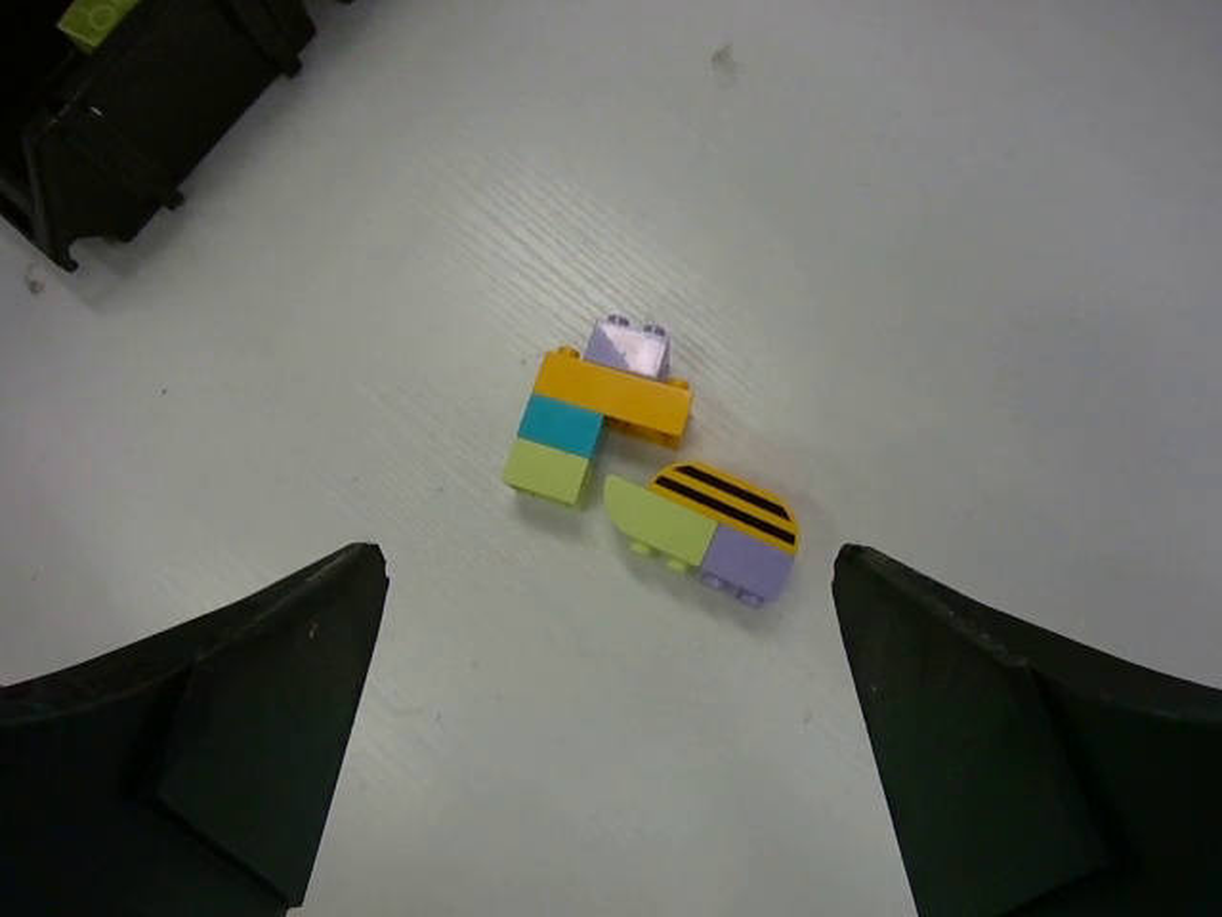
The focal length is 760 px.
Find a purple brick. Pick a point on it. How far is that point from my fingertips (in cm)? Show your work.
Where the fingertips would meet: pixel (604, 560), depth ≈ 14.9 cm
Purple brick: pixel (739, 564), depth ≈ 28.6 cm
Ahead = object depth - fingertip depth = 28.6 - 14.9 = 13.7 cm
Right of the fingertips ≈ 5.1 cm
Down from the fingertips ≈ 2.1 cm
Total distance = √(ahead² + right² + down²) = √(13.7² + 5.1² + 2.1²) = 14.8 cm
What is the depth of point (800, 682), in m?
0.306
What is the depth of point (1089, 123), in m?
0.341
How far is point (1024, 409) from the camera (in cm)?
31.9
